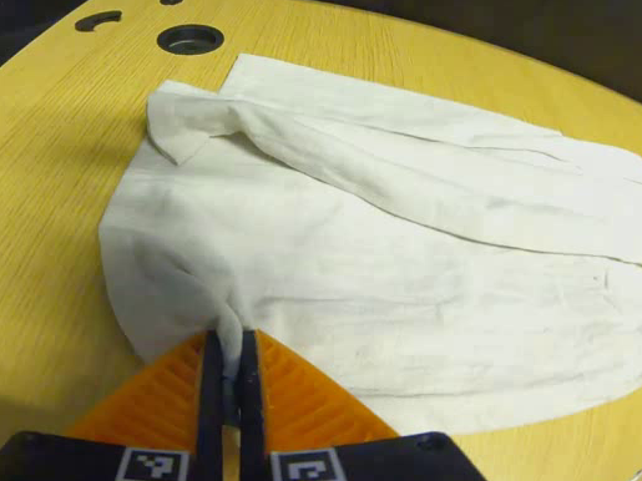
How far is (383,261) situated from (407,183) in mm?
53

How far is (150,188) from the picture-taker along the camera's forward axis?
0.588ft

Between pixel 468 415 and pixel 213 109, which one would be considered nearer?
pixel 468 415

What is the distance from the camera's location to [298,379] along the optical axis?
11.5 cm

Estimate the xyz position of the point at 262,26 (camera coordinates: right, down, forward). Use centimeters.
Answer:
(-4.5, -21.4, 30.4)

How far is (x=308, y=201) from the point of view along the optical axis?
0.193m

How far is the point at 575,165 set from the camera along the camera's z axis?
26.0cm

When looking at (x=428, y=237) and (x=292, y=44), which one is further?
(x=292, y=44)

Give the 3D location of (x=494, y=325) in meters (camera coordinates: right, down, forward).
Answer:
(0.083, 0.048, 0.174)

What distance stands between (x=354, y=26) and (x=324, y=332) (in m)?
0.326

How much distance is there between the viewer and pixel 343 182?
0.664 feet

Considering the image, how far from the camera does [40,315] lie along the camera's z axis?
134 mm

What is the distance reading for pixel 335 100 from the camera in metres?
0.250

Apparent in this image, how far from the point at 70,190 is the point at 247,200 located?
0.092 metres

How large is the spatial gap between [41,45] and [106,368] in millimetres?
309

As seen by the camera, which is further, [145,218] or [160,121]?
[160,121]

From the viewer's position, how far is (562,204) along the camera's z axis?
0.760ft
